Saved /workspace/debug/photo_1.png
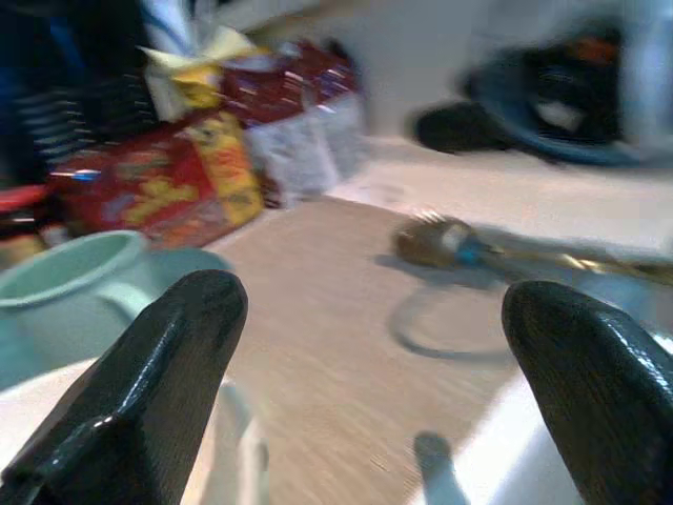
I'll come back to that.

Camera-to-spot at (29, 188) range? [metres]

0.409

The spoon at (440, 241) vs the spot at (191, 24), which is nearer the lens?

spoon at (440, 241)

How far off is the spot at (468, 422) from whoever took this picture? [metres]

0.190

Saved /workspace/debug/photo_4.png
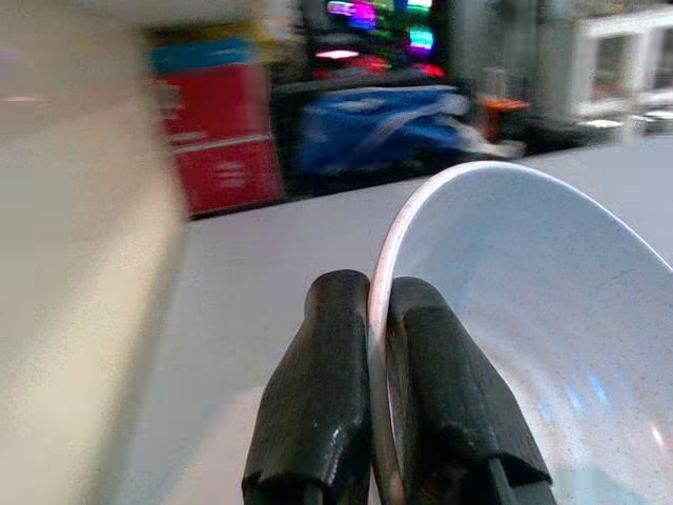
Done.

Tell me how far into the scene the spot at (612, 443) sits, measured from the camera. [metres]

0.158

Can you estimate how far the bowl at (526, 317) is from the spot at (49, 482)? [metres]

0.227

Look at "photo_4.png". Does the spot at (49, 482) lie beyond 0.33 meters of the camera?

nope

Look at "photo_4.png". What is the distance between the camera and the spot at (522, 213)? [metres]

0.151

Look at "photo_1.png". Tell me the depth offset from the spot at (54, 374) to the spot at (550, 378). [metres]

-0.105

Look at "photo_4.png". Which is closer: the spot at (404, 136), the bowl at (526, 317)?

bowl at (526, 317)

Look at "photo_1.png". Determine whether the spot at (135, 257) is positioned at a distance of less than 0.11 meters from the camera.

nope

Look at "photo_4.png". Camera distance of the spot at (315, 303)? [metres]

0.078

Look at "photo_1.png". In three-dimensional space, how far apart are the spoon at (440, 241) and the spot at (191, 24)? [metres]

0.523

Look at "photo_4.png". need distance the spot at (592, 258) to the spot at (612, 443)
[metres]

0.069

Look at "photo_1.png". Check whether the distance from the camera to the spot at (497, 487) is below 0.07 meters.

nope

